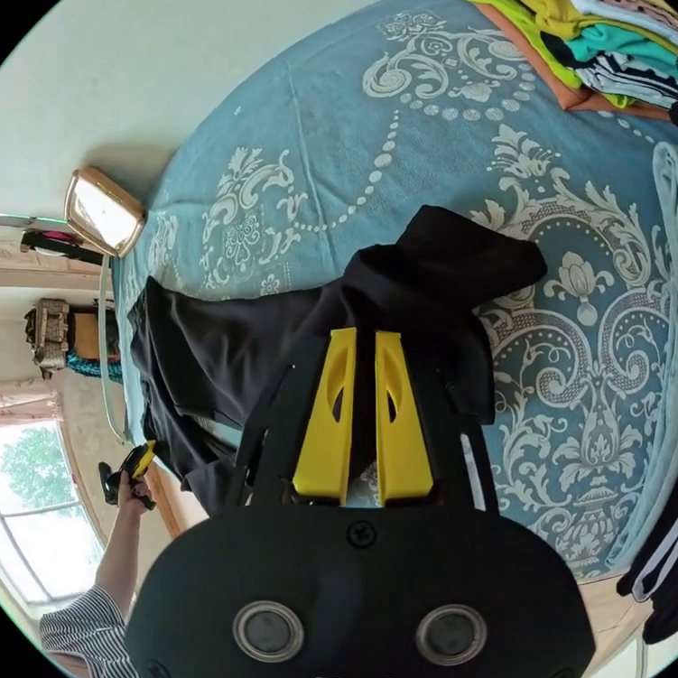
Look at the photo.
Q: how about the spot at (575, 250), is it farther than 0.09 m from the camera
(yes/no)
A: Yes
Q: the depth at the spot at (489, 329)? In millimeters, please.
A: 204 mm
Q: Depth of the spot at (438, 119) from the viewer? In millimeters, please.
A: 216 mm
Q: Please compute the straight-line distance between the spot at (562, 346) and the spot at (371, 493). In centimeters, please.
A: 26.1 cm
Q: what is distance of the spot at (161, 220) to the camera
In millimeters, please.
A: 651 mm
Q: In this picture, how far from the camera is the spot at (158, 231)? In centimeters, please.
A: 66.3 cm
